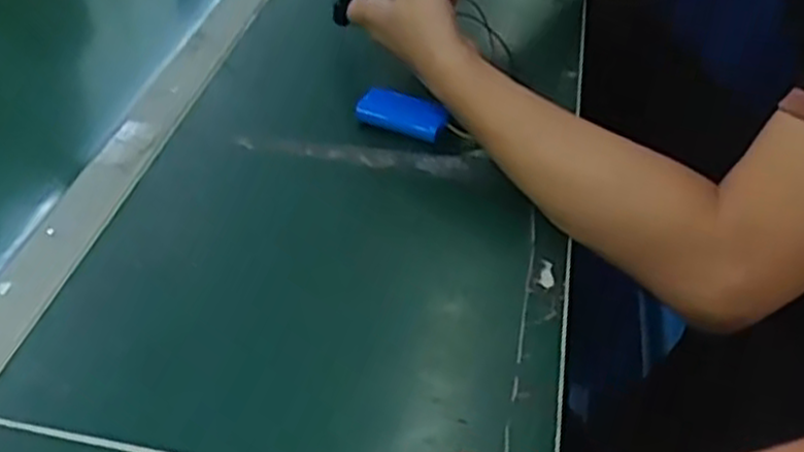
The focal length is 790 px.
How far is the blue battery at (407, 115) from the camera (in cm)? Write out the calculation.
Edge pixels: (358, 100), (445, 126)
True size ~ 6.9 cm
Apparent size = sqrt((445 - 358)**2 + (126 - 100)**2) = 91 px
Distance from the camera = focal length * true size / apparent size = 790 * 6.9 / 91 = 59.9 cm
